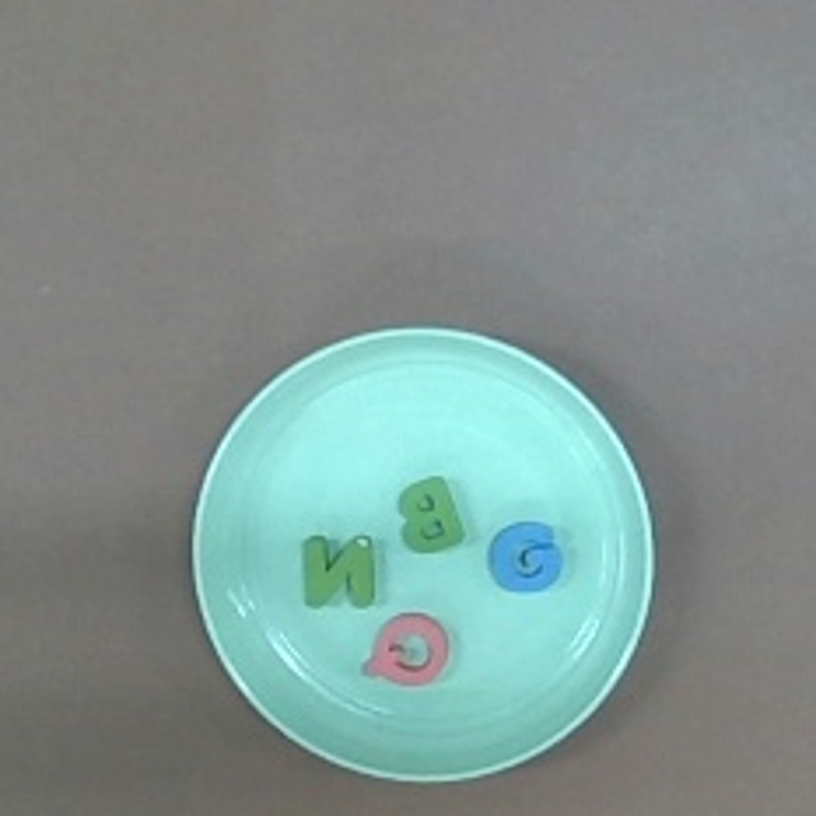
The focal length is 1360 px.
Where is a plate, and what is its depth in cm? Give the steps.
Pixel: (425, 534)
Endpoints: (194, 555), (649, 555)
Span in the image = 649 − 194 = 455 px
Actual span ≈ 19.7 cm
Distance = focal length × actual span ÷ span in the image = 1360 × 19.7 ÷ 455 = 58.9 cm
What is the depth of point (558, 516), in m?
0.600
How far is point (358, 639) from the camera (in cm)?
61.0
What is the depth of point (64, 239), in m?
0.592
